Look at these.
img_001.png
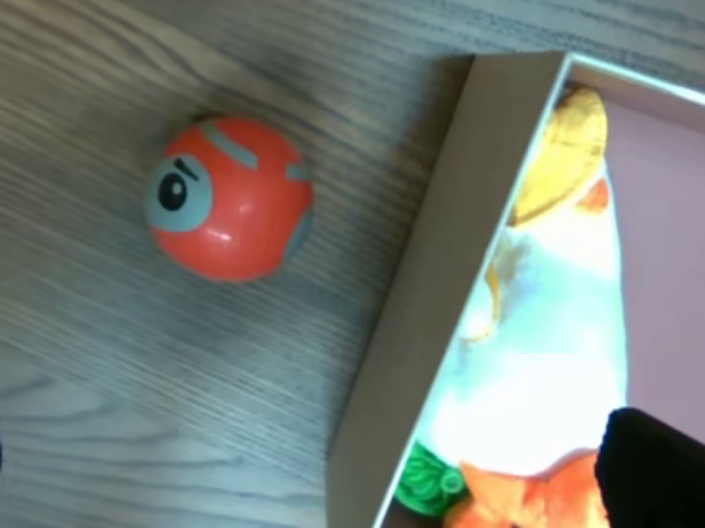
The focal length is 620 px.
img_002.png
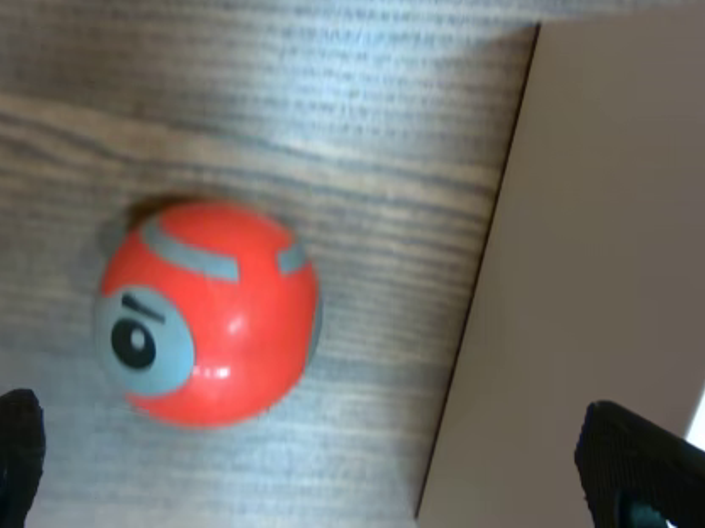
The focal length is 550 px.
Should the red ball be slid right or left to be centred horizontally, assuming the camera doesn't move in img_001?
right
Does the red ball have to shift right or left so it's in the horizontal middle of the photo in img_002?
right
